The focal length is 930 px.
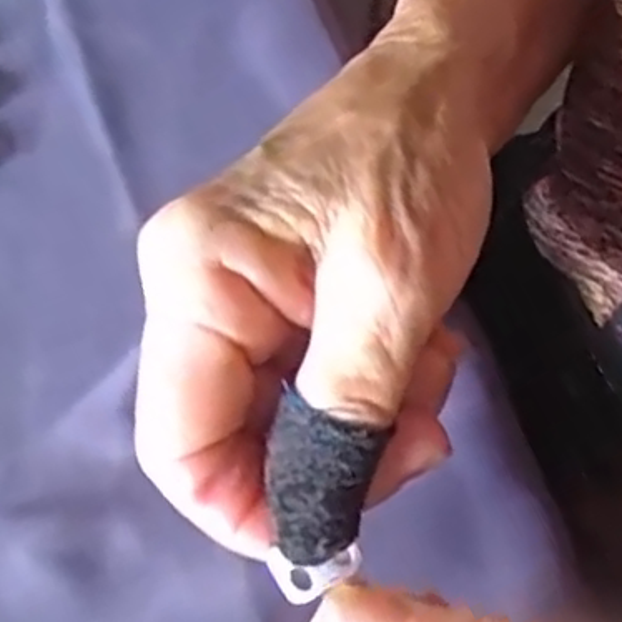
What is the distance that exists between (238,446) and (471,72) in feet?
0.320

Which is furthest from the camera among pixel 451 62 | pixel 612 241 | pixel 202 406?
pixel 612 241

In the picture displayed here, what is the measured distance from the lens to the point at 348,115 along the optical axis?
0.193 meters

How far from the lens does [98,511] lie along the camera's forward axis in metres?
0.250

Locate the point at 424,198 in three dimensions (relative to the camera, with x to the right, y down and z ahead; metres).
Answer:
(0.023, -0.023, 0.186)

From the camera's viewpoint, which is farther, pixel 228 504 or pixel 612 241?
pixel 612 241

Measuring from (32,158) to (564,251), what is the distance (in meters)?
0.172

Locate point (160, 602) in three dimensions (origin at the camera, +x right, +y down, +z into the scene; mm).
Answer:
(-37, 71, 240)

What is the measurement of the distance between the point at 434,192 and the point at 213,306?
0.050 metres

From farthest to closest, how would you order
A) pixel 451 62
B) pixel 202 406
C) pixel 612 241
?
pixel 612 241 > pixel 451 62 > pixel 202 406

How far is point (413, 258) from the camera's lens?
18.0 centimetres

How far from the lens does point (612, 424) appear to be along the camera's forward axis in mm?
364

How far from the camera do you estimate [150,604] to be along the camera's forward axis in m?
0.240

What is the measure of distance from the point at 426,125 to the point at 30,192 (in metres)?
0.148

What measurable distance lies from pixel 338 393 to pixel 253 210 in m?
0.040

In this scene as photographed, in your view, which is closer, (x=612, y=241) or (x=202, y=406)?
(x=202, y=406)

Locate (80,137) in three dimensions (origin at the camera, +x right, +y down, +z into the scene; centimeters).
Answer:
(-7.4, -5.6, 29.9)

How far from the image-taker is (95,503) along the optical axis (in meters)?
0.251

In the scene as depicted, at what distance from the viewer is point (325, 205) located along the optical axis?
185 millimetres

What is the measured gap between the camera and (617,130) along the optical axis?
24.9 centimetres

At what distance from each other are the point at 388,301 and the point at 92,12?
0.646 ft

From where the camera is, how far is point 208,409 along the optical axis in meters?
0.185
